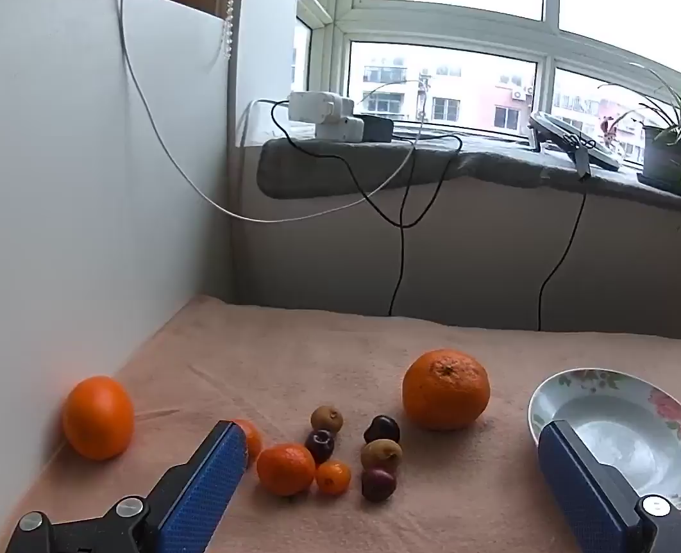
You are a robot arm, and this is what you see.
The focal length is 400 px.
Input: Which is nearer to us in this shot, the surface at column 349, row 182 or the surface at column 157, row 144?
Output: surface at column 157, row 144
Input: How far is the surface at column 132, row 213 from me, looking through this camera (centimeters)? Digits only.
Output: 36.6
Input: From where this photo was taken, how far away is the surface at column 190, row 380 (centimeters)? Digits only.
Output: 36.0
